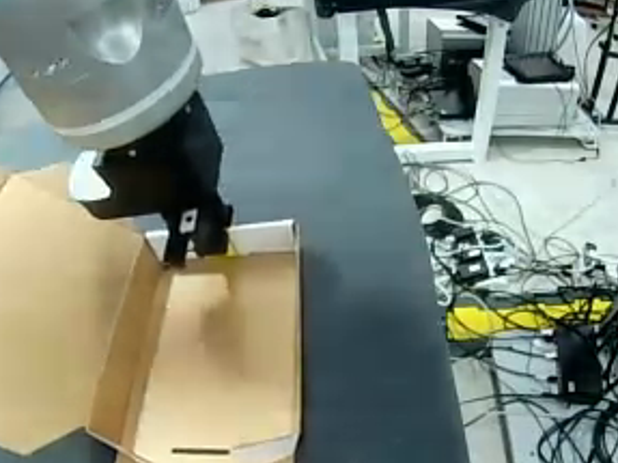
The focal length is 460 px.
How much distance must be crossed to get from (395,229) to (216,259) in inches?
6.65

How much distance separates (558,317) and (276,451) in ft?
3.679

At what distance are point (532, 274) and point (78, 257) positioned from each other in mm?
1314

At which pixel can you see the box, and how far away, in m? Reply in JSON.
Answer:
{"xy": [212, 386], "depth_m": 0.323}

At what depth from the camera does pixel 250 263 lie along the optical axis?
40.6 cm

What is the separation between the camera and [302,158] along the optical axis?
516 millimetres

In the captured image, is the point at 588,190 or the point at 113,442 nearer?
the point at 113,442

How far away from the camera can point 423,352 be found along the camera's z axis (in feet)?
1.093

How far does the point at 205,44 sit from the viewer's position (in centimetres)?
299.8

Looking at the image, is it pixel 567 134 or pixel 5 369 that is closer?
pixel 5 369

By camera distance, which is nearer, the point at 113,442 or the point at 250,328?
the point at 113,442

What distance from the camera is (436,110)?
183.8 centimetres

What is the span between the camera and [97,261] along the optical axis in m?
0.335

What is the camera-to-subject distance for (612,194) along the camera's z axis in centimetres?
160.2

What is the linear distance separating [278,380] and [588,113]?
2.214m

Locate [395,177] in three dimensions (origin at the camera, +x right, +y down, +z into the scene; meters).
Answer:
(0.092, -0.060, 0.481)

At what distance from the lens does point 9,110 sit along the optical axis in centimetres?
291.8

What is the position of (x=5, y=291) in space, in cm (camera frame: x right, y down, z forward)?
(-21.4, 3.3, 26.9)
